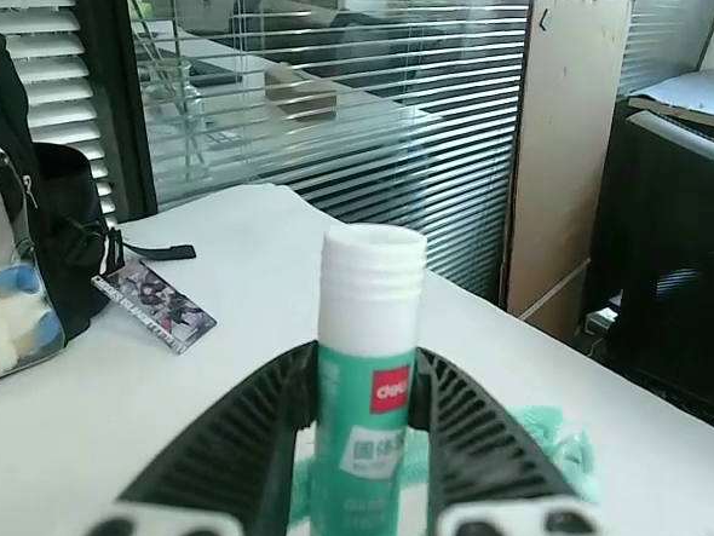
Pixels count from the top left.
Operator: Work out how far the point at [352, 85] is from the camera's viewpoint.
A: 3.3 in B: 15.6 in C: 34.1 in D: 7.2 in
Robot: C: 34.1 in
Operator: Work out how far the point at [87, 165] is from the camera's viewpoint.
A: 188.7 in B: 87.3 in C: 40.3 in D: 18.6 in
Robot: D: 18.6 in
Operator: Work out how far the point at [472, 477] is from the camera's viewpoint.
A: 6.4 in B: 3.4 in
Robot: B: 3.4 in
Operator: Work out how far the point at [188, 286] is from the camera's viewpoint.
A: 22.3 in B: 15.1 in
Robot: A: 22.3 in
